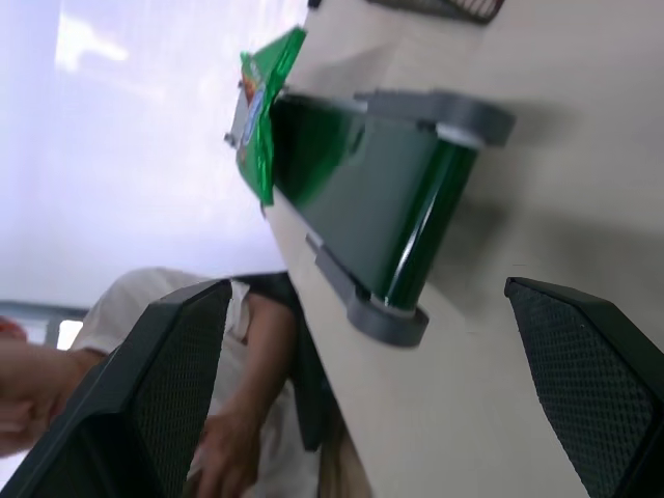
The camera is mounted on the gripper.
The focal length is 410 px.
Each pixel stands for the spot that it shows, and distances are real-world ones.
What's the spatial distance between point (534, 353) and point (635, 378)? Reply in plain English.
Estimated: 3.1 centimeters.
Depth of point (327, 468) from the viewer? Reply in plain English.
68.0 centimeters.
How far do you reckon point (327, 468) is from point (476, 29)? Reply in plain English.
66.6 centimeters
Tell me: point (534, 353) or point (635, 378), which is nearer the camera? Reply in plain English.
The nearer one is point (635, 378).
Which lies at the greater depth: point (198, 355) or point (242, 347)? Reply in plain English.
Point (242, 347) lies farther out.
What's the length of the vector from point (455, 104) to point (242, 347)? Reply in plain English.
It's about 69.2 centimeters.
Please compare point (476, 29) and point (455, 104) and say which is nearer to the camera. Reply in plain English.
It's point (455, 104).
